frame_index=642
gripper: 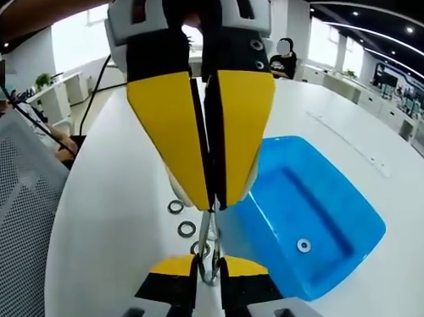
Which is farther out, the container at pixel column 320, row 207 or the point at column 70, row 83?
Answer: The point at column 70, row 83
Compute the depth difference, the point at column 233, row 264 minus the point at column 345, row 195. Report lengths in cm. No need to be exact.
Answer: -7 cm
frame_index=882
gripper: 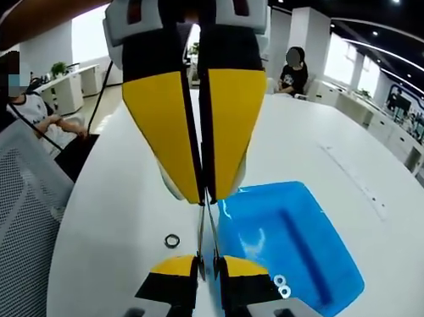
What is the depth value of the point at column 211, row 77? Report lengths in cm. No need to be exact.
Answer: 6 cm
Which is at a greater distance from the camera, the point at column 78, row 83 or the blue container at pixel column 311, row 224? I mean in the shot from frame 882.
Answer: The point at column 78, row 83
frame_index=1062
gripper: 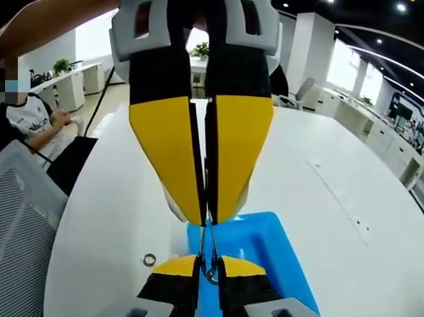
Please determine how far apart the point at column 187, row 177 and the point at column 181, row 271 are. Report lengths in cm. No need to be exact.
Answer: 5 cm
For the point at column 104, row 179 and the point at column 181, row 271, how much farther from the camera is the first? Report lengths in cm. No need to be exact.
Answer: 23 cm
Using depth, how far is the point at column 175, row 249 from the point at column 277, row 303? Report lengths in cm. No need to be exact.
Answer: 20 cm
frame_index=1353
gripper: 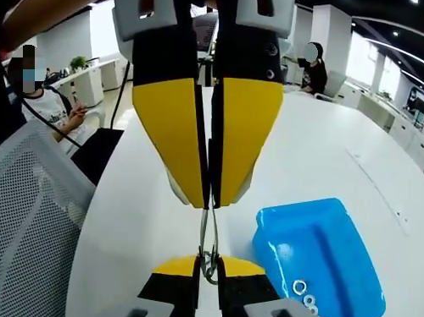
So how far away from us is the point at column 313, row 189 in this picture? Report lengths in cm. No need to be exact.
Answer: 27 cm
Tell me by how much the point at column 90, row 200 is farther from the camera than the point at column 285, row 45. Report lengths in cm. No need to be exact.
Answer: 18 cm
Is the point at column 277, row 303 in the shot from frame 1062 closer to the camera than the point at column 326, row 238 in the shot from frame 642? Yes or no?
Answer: Yes
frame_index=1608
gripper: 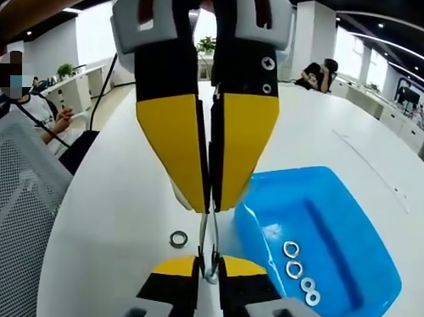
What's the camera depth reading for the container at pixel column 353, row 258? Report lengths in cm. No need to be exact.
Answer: 12 cm
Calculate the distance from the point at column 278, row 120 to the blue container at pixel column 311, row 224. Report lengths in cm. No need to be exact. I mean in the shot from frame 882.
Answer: 41 cm
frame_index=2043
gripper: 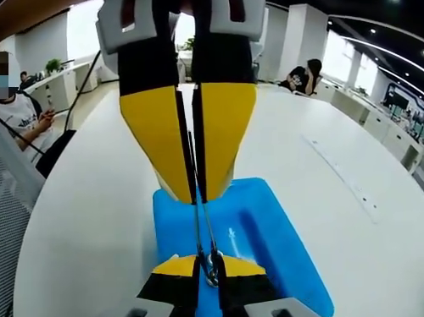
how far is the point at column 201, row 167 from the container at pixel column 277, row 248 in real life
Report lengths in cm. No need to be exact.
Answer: 14 cm
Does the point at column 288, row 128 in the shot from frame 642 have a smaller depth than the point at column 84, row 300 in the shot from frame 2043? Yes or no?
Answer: No
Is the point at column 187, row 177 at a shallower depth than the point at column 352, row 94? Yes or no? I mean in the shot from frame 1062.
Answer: Yes
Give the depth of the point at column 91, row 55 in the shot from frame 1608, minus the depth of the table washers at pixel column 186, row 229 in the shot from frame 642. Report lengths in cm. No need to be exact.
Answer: 302 cm
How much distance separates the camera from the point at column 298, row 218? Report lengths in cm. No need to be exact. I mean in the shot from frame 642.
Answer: 18 cm
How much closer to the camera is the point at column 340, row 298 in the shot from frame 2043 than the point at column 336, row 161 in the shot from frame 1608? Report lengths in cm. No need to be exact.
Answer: 16 cm
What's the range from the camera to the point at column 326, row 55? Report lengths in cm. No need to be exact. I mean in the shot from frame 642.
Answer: 372 cm
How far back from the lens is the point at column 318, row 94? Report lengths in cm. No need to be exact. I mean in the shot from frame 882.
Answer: 298 cm
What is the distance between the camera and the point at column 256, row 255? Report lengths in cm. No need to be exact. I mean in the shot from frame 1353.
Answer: 18 cm
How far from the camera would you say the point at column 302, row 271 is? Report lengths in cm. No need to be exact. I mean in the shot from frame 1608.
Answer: 13 cm
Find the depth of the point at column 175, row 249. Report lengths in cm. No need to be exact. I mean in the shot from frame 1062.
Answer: 22 cm
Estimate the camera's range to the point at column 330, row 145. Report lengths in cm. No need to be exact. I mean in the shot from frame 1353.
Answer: 40 cm
